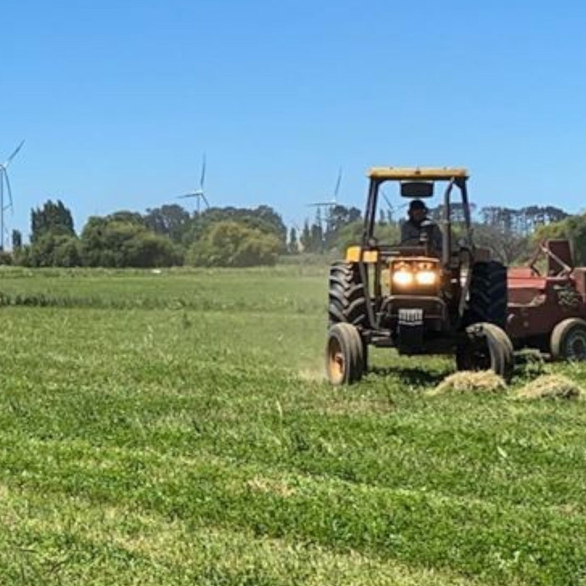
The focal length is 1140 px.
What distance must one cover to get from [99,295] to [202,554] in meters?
35.7

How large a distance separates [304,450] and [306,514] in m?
2.06

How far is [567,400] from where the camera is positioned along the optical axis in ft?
38.9

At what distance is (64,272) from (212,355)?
48.8 metres

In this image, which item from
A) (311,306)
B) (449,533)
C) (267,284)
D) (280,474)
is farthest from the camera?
(267,284)

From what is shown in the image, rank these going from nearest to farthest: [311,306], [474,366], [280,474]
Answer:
1. [280,474]
2. [474,366]
3. [311,306]

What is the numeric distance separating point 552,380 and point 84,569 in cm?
734

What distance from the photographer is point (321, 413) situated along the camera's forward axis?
1081cm

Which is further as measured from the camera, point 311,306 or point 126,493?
point 311,306

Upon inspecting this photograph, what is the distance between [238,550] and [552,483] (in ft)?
8.49

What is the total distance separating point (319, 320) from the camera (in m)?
28.2

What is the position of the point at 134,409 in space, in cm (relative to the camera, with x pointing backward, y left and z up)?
(-1125, 156, -116)

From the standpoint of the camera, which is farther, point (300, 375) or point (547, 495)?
point (300, 375)

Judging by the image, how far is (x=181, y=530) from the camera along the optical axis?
663cm

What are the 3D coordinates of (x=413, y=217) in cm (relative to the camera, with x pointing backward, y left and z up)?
(-1347, -141, 89)

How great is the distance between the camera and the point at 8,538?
634 centimetres

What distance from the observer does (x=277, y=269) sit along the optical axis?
62668 millimetres

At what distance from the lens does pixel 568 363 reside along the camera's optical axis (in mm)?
15645

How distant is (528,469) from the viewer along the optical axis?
825cm

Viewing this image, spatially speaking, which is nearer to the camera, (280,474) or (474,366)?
(280,474)

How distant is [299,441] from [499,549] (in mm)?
3209

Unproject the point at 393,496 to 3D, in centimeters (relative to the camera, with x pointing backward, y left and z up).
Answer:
(-718, -63, -128)

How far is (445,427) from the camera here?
9.80 metres
